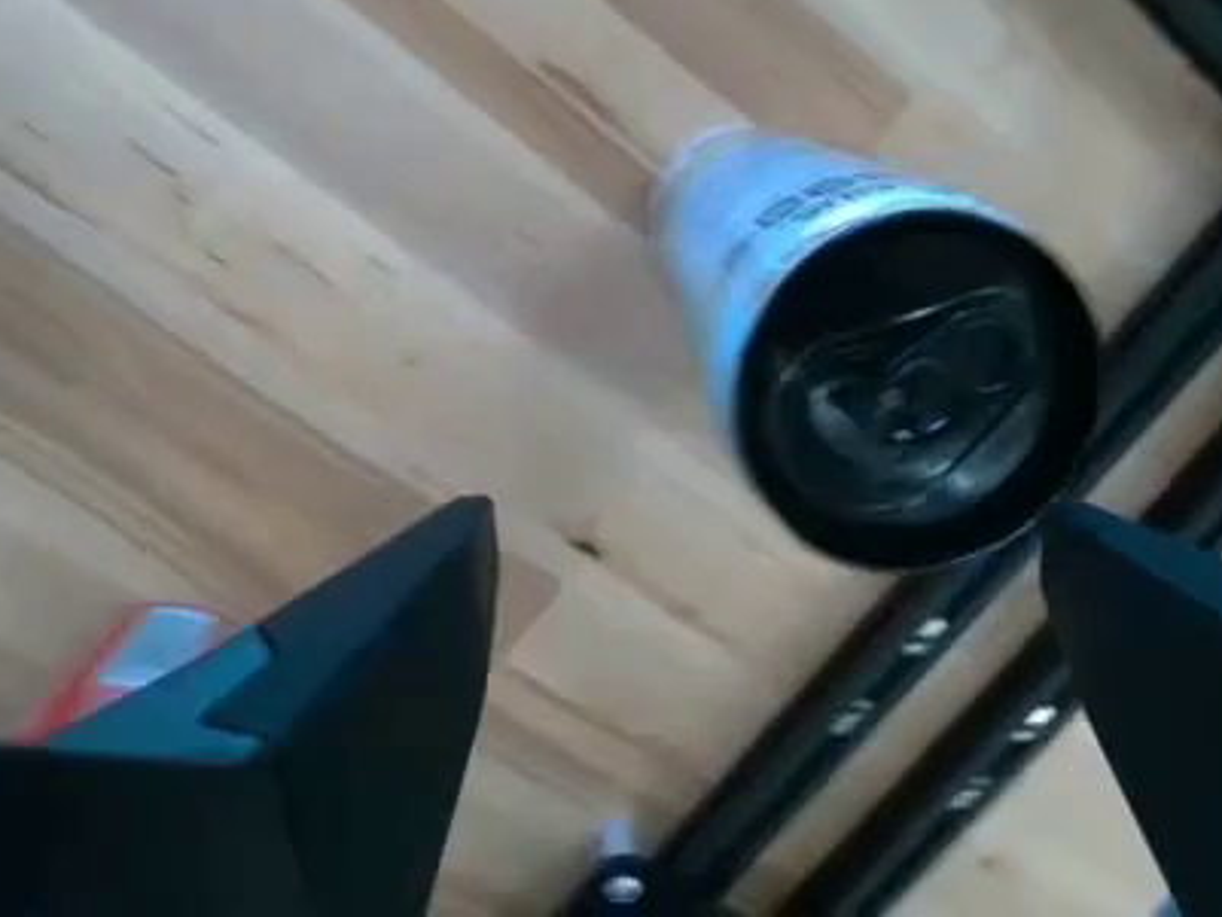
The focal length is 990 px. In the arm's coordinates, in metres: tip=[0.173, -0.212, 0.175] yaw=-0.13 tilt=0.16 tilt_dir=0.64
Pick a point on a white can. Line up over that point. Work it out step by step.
White can: pixel (882, 370)
Going straight down, the gripper lands at: (749, 448)
Offset right in the picture ≈ 0.020 m
Offset up in the picture ≈ 0.011 m
Picture right, in the arm's axes = (cos(yaw), sin(yaw)) = (cos(-0.13), sin(-0.13)) = (0.992, -0.130)
Picture up, in the arm's axes = (-sin(yaw), cos(yaw)) = (0.130, 0.992)
Move = offset right × picture right + offset up × picture up = 0.020 × (0.992, -0.130) + 0.011 × (0.130, 0.992) = (0.021, 0.008) m
Target = tip + move = (0.173, -0.212) + (0.021, 0.008) = (0.194, -0.204) m
Length of the move = √(0.021² + 0.008²) = 0.022 m
Lined up before the move (within 0.02 m)? 0.022 ≥ 0.02, so no
